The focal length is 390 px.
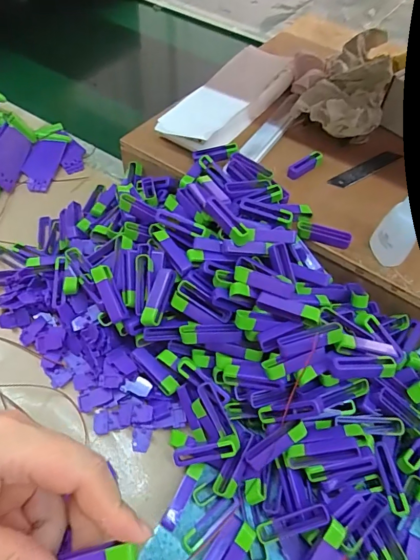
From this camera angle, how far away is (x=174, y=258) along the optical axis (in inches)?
12.37

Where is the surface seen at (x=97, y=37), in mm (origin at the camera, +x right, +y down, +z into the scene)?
(-217, -469, 759)

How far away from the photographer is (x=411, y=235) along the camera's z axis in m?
0.309

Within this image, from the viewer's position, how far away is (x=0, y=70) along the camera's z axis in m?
0.682

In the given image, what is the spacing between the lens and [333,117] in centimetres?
40.5

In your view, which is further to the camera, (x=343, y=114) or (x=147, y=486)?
(x=343, y=114)

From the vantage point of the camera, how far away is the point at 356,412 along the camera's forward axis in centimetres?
27.7

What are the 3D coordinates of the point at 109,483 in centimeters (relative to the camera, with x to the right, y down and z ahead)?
(-4.5, 9.1, 17.5)

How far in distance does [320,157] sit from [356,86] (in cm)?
10.5

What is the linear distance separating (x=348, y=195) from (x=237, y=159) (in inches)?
4.45

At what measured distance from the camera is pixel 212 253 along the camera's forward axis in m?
0.313

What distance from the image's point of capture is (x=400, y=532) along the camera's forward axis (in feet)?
0.854

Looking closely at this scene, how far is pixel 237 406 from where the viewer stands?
29.7 cm

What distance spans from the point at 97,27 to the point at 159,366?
2.362 feet

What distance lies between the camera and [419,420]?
28.1 centimetres

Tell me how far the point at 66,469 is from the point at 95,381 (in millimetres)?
146

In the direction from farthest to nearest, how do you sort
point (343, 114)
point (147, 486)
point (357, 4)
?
point (357, 4) → point (343, 114) → point (147, 486)

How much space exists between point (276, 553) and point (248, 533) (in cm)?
3.2

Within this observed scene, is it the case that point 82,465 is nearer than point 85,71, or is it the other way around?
point 82,465

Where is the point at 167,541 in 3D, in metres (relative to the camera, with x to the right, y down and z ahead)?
(-0.029, 0.174, 0.262)

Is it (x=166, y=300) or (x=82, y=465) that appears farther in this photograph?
(x=166, y=300)

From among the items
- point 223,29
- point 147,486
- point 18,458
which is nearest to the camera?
point 18,458

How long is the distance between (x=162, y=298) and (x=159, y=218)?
70 millimetres
